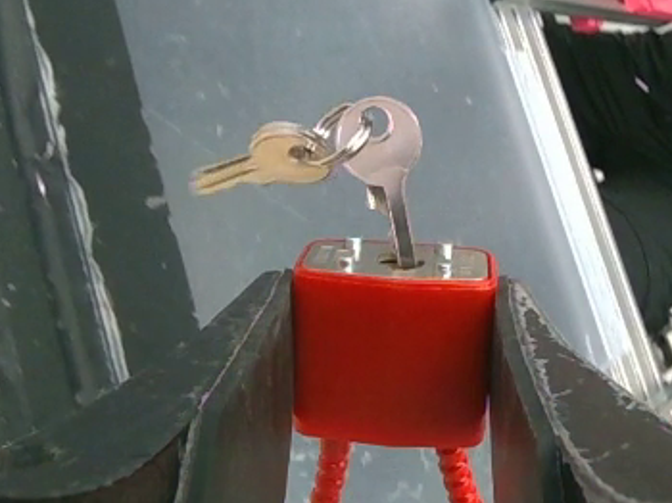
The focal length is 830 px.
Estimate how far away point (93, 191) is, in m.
0.40
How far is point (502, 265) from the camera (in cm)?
64.0
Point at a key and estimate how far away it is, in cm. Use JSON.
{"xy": [377, 164], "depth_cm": 13.7}
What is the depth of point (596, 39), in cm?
114.1
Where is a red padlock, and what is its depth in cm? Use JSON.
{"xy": [429, 363], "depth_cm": 9.9}
